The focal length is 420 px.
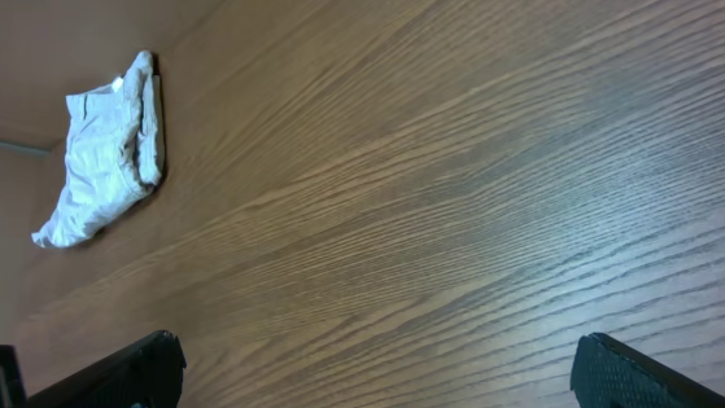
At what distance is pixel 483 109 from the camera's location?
0.358m

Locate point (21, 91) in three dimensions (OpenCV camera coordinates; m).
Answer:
(-0.628, -0.208, 0.790)

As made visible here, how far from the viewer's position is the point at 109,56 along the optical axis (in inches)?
29.27

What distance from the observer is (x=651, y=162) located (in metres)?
0.274

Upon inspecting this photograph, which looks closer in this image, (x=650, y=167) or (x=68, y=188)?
(x=650, y=167)

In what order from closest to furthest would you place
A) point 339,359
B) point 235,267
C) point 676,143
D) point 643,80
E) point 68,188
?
point 676,143 < point 643,80 < point 339,359 < point 235,267 < point 68,188

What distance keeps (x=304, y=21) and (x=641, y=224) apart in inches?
17.56

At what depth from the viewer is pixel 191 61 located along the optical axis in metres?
0.687

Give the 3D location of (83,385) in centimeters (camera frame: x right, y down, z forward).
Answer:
(-4.4, 2.9, 6.8)

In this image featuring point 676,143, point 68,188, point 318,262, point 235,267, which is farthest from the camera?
point 68,188

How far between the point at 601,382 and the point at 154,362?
0.295ft

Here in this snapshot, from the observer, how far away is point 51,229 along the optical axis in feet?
2.437

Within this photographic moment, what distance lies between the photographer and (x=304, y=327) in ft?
1.375

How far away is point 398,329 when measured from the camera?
0.357 m

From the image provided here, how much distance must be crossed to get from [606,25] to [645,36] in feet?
0.099

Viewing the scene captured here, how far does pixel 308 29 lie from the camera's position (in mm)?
529

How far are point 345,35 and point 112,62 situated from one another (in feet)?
1.670

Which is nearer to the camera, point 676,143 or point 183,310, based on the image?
point 676,143

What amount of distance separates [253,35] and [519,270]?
489 mm

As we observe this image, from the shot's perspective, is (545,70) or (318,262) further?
(318,262)

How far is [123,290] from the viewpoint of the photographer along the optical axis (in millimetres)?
640

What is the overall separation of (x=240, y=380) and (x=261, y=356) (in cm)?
3.9

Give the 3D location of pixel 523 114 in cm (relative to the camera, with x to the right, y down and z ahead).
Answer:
(13.1, -7.3, 33.6)
